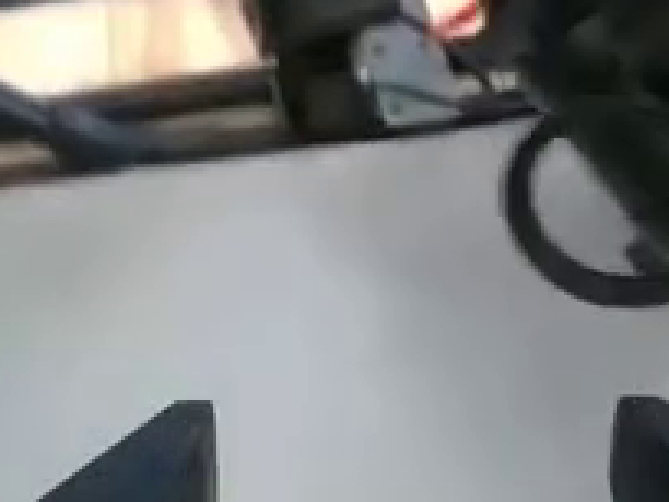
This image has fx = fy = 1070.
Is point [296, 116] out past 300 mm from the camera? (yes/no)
yes
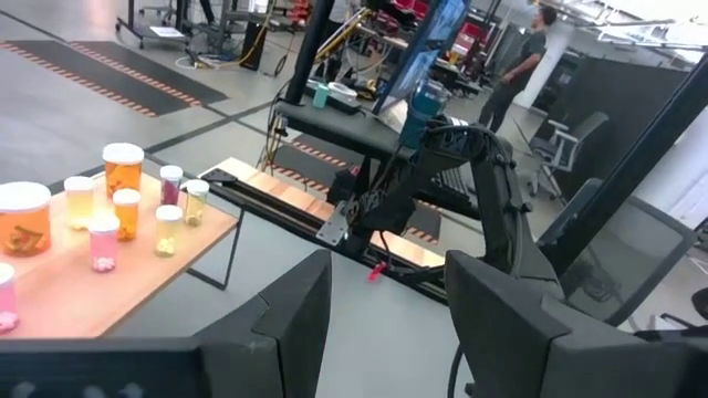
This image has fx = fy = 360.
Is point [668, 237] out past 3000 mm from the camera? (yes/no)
no
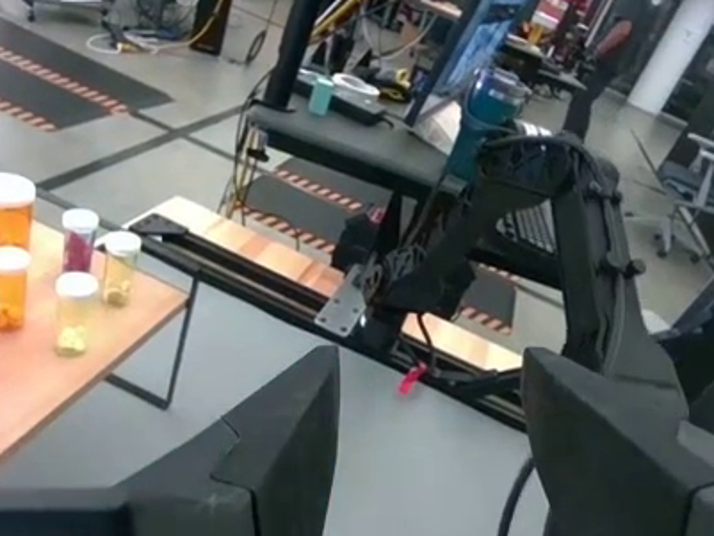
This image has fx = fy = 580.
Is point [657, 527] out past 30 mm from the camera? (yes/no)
yes
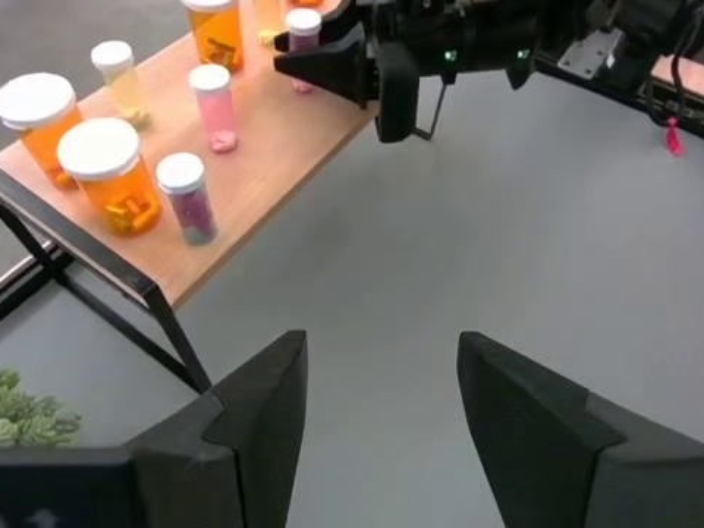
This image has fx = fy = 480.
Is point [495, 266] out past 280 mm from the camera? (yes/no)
yes
